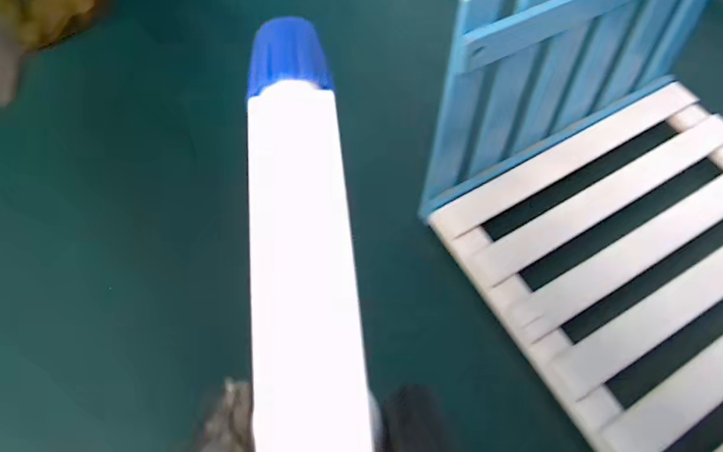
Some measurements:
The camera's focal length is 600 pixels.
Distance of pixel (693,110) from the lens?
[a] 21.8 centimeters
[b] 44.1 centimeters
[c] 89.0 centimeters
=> [b] 44.1 centimeters
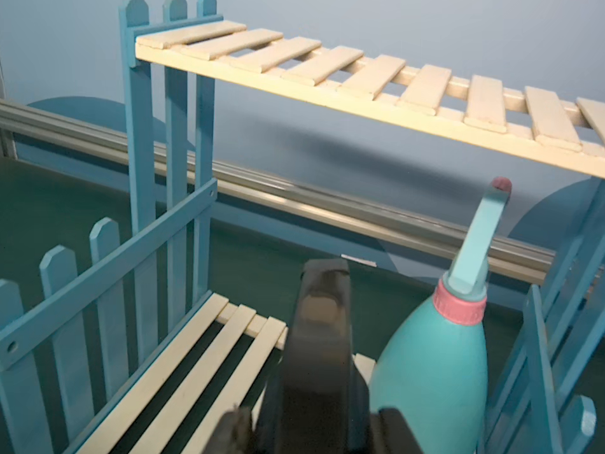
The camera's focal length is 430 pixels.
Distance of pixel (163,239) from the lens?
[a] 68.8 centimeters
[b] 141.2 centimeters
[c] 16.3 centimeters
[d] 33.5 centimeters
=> [d] 33.5 centimeters
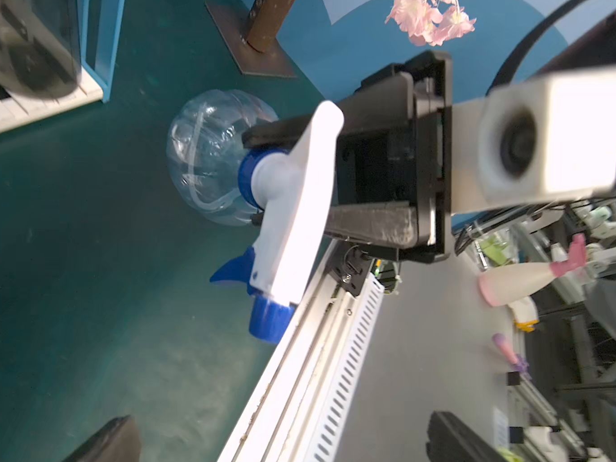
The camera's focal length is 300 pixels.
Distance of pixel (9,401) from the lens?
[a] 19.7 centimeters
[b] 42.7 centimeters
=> [a] 19.7 centimeters
